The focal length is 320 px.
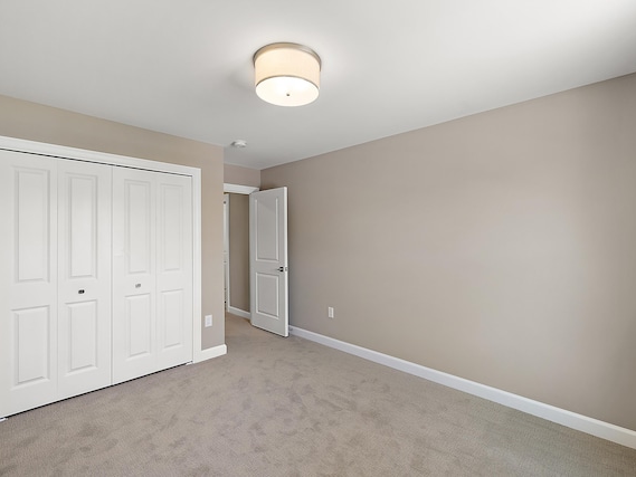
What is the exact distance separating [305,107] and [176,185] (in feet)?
5.23

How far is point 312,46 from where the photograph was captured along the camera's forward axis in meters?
1.77

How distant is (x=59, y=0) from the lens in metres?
1.44

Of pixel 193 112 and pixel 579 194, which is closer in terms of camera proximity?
pixel 579 194

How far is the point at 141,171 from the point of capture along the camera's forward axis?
306 cm

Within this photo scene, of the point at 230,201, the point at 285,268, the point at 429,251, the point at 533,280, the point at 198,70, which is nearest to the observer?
the point at 198,70

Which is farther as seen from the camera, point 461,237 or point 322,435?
point 461,237

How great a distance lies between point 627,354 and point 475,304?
0.96 meters

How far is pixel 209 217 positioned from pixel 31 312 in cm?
168

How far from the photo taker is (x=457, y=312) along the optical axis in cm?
286

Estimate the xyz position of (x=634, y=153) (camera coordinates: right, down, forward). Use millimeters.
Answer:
(2028, -546, 2049)

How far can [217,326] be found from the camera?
3.63 metres

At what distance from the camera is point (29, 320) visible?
247 cm

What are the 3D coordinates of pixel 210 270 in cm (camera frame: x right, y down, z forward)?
(-119, 36, 358)

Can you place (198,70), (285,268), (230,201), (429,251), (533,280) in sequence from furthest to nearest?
1. (230,201)
2. (285,268)
3. (429,251)
4. (533,280)
5. (198,70)

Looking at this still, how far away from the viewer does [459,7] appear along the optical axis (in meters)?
1.48

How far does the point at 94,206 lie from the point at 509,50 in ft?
10.7

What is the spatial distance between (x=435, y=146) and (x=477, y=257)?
3.56 feet

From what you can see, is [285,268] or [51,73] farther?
[285,268]

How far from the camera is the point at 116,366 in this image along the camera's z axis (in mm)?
2901

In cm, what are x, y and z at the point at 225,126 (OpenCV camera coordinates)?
(-87, -106, 304)

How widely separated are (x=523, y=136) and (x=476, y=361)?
1871 millimetres

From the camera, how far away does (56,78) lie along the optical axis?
2140 millimetres
